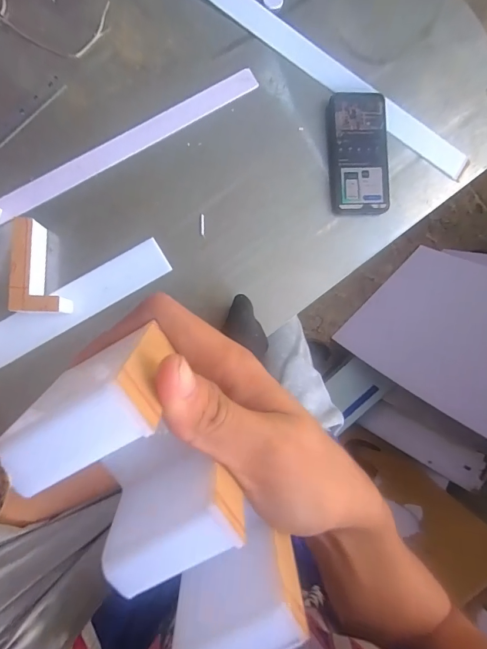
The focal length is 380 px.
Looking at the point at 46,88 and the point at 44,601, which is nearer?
the point at 44,601

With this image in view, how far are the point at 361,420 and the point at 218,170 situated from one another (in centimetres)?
95.0

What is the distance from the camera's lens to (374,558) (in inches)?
8.62

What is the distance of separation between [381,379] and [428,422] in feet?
0.62

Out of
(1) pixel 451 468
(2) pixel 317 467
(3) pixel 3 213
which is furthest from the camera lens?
(1) pixel 451 468

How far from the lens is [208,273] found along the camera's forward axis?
1.658 ft

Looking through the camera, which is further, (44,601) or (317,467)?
(44,601)

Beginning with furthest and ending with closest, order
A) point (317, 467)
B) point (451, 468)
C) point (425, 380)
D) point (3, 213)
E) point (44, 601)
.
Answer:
point (425, 380) > point (451, 468) > point (3, 213) > point (44, 601) > point (317, 467)

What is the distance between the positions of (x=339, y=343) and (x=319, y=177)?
0.86 meters

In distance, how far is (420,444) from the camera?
3.497 ft

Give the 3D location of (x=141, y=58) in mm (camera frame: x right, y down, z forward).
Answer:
(-136, -354, 503)

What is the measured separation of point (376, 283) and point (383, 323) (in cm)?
15.2

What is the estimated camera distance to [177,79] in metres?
0.51

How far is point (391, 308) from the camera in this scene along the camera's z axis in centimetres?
136.7

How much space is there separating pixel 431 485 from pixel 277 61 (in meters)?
0.98

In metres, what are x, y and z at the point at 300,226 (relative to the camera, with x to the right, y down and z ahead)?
(0.080, -0.136, 0.525)

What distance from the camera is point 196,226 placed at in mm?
504

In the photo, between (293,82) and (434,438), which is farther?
(434,438)

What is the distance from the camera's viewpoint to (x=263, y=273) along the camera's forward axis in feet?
1.71

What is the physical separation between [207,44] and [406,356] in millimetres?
1018

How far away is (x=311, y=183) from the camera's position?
1.707 feet

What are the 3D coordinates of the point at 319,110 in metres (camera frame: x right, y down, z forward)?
(0.104, -0.295, 0.521)

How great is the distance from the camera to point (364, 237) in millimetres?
532
